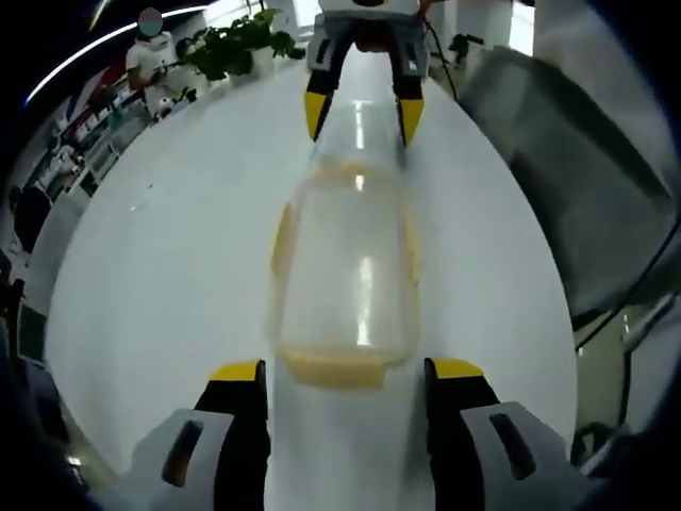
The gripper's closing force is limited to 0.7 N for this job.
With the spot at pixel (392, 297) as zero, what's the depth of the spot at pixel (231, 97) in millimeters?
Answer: by 305 mm
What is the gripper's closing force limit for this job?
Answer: 0.7 N
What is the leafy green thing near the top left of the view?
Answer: It is a potted plant.
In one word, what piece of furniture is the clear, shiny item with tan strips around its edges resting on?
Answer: Table
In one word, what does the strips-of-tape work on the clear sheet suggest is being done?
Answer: Taping
